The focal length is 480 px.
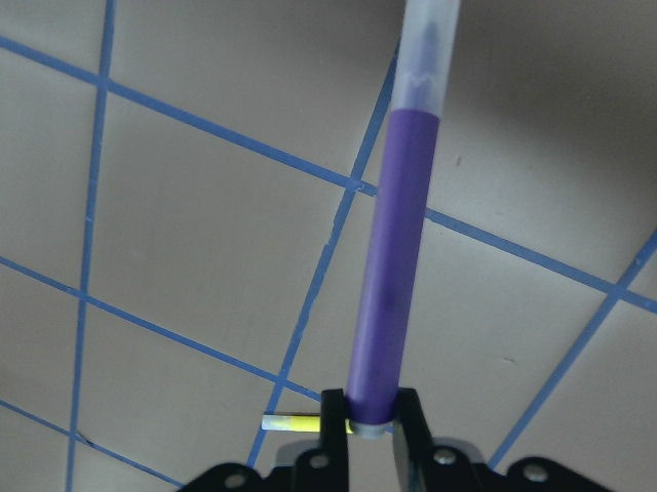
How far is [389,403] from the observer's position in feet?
0.481

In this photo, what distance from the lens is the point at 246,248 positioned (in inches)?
18.08

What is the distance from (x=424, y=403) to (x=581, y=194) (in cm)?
25.3

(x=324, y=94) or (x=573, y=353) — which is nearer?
(x=324, y=94)

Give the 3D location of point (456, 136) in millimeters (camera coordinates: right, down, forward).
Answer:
(99, -88, 376)

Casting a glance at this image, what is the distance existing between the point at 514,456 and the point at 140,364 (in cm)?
42.5

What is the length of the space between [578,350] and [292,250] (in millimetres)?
275

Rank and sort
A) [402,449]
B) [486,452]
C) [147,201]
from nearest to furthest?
[402,449]
[147,201]
[486,452]

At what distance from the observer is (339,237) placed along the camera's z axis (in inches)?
17.05

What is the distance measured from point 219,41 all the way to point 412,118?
11.79 inches

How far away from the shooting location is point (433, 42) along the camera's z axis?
141mm

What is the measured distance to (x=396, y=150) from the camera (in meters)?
0.143

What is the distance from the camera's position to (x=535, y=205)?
0.384 metres

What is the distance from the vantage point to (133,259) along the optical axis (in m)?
0.495

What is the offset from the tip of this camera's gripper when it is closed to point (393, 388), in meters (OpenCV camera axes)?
(0.007, -0.014, -0.012)

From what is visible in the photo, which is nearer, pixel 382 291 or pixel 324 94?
pixel 382 291

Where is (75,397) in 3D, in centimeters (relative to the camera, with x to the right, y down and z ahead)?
(-32.6, 19.0, 60.5)

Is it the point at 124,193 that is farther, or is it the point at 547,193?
the point at 124,193

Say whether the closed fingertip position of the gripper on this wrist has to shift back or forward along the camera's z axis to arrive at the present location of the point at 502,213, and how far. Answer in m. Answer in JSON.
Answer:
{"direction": "forward", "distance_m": 0.232}

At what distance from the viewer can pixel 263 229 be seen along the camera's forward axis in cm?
44.7

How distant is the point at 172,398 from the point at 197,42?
0.398m

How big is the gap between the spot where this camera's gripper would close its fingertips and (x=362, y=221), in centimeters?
27.4

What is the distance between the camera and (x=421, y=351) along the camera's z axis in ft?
1.521

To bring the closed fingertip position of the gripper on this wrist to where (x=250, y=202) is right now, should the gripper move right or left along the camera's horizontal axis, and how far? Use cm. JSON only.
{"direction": "left", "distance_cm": 8.6}

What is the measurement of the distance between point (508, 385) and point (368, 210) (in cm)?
22.0

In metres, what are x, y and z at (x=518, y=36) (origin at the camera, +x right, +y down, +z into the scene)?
(0.134, -0.151, 0.339)

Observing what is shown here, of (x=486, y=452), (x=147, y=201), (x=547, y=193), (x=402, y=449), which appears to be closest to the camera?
(x=402, y=449)
